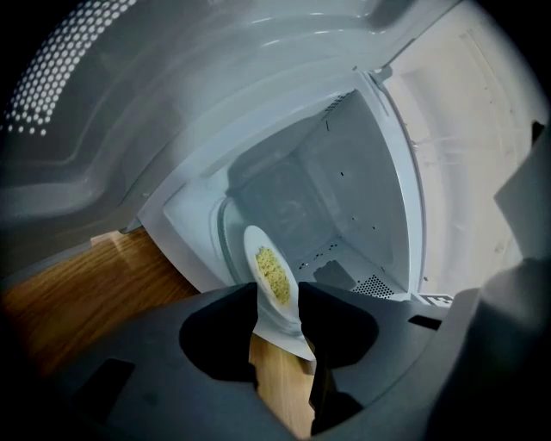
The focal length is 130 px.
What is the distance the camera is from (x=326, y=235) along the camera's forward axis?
0.368 metres

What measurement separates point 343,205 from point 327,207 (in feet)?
0.211

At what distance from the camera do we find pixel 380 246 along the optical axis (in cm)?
19.5

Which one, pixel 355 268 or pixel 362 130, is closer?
pixel 362 130

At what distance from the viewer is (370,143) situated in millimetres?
92

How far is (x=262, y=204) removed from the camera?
0.331 meters

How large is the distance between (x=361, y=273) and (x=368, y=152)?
23.2cm

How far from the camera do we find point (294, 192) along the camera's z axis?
1.083ft

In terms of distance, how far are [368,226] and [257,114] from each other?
248 millimetres

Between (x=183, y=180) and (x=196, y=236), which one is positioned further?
(x=196, y=236)

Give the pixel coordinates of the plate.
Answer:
(270,280)

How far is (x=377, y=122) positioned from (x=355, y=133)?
29 millimetres

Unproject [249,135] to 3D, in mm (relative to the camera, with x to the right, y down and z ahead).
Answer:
(-19, -55, 76)

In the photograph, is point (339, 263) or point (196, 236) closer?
point (196, 236)

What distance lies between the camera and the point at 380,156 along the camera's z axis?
3.57 inches

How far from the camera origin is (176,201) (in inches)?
3.68

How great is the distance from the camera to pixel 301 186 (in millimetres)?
327

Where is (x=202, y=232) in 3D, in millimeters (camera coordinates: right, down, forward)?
(-74, 13, 116)
